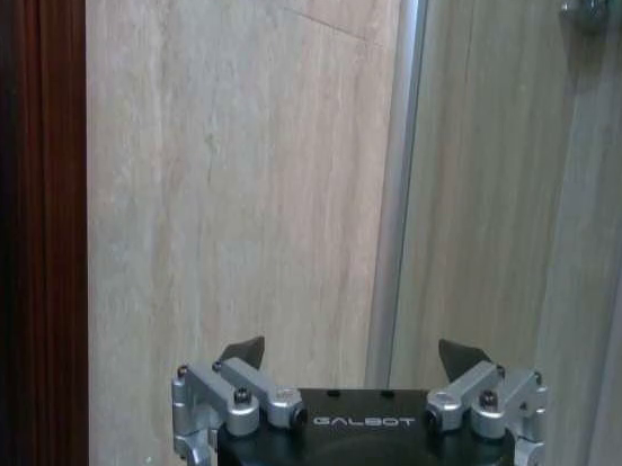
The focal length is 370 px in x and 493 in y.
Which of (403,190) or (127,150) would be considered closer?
(127,150)

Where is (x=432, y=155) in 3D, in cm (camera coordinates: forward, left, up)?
(66.2, -22.2, 10.6)

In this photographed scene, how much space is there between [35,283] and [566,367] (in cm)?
67.3

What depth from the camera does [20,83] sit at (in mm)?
411

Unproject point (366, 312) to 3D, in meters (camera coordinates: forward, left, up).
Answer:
(0.741, -0.113, -0.120)

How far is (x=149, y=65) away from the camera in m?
0.481

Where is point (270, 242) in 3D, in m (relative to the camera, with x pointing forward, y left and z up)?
(0.606, 0.064, -0.011)

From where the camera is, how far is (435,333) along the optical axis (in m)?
0.652

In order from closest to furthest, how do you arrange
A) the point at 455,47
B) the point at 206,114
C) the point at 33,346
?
the point at 33,346 → the point at 206,114 → the point at 455,47

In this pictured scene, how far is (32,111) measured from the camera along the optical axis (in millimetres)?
417

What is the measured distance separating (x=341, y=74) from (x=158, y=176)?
1.068ft

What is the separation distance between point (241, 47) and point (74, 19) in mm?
200

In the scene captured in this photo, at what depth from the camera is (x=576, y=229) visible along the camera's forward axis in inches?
18.87

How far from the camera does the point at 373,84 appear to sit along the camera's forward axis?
0.678 meters

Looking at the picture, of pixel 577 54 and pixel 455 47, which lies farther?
pixel 455 47

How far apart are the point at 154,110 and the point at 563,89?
1.826 feet

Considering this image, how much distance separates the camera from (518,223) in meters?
0.540

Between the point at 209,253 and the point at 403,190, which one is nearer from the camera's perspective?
the point at 209,253

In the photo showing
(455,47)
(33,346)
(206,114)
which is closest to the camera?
(33,346)

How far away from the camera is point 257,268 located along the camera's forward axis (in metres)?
0.598

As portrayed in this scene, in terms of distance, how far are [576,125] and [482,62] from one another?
6.58 inches

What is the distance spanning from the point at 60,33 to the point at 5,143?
120 mm

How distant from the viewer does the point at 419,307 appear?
68.0cm
